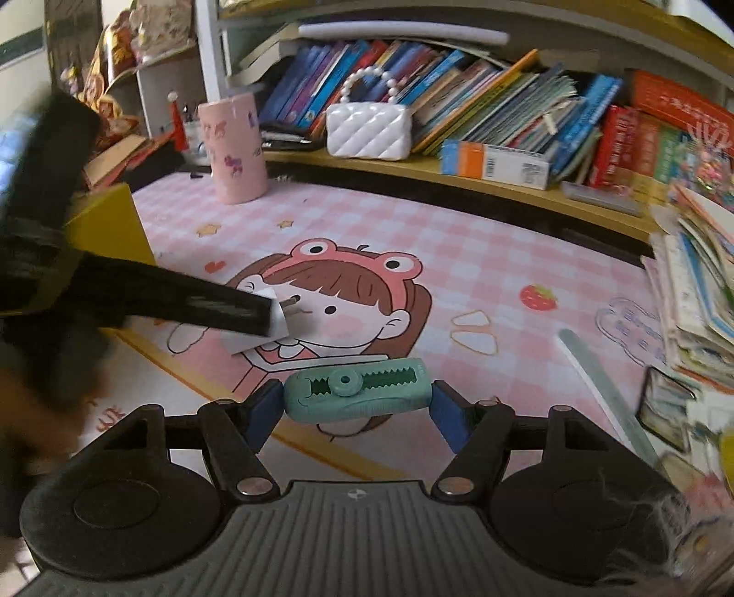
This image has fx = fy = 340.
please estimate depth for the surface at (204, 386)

About 243 mm.

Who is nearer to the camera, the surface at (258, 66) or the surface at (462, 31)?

The surface at (462, 31).

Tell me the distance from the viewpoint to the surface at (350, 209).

About 457 mm.

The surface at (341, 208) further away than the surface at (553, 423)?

Yep.

